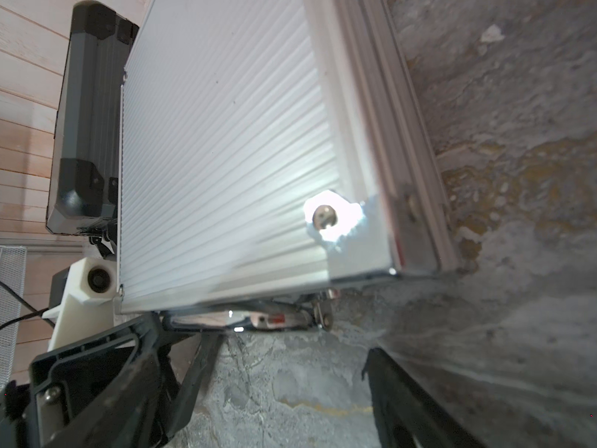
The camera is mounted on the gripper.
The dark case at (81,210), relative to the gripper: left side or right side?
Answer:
The dark case at (81,210)? left.
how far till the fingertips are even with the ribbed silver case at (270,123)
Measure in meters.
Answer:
About 0.024 m, forward only.
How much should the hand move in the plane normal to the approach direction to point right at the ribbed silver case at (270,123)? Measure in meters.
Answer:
It's 0.001 m right and 0.078 m up in the gripper's frame.
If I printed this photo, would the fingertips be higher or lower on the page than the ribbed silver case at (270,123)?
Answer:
In the photo, the fingertips appear lower than the ribbed silver case at (270,123).
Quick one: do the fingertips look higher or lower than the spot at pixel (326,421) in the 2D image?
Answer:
In the 2D image, the fingertips appear higher than the spot at pixel (326,421).
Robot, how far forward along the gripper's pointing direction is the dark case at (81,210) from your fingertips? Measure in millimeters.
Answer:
Approximately 158 mm.
